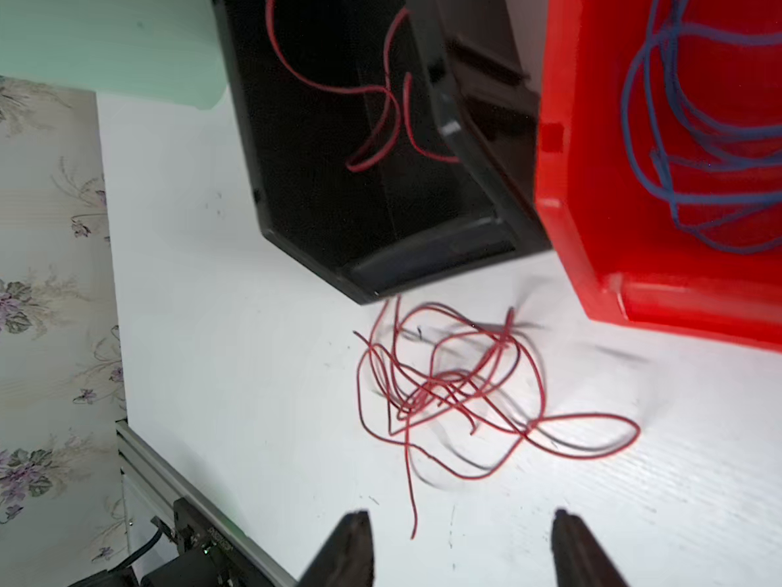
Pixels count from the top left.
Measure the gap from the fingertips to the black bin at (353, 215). 17.5 cm
